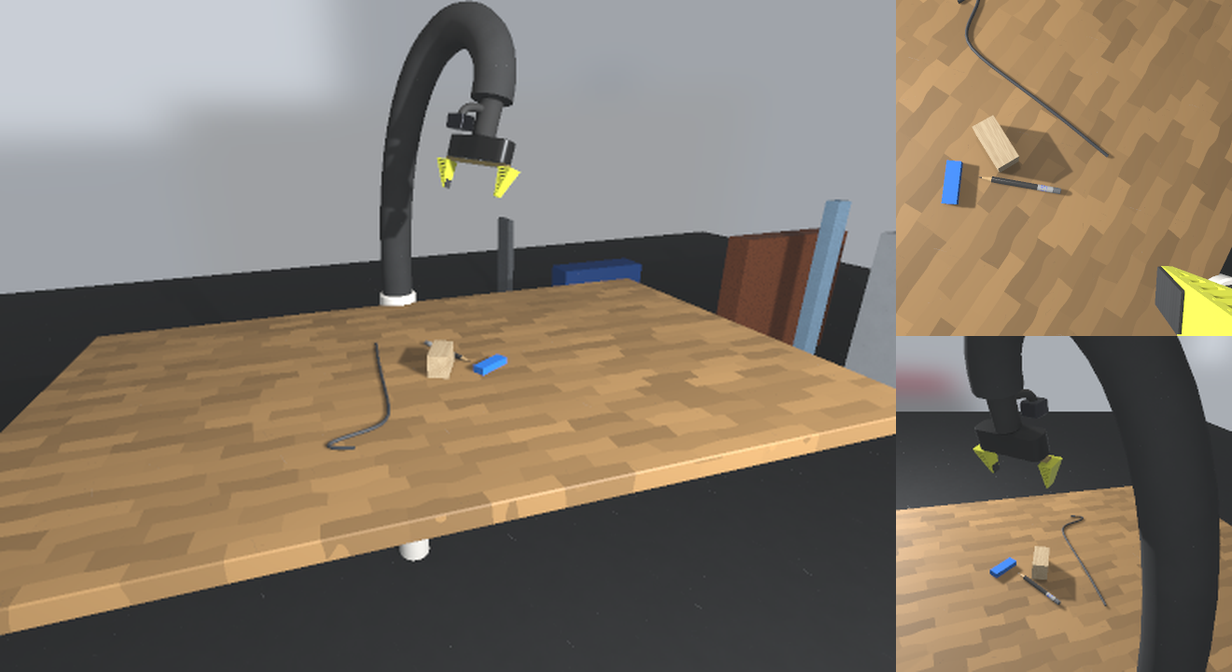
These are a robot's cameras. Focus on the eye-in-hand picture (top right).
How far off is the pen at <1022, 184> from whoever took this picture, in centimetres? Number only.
37.5
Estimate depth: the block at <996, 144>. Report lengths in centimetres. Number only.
34.7
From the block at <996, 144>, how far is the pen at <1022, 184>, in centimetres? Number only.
7.4
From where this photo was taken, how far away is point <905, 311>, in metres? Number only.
0.323
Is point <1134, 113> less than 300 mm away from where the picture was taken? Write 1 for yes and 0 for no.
0
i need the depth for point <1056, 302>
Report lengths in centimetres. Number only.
36.7
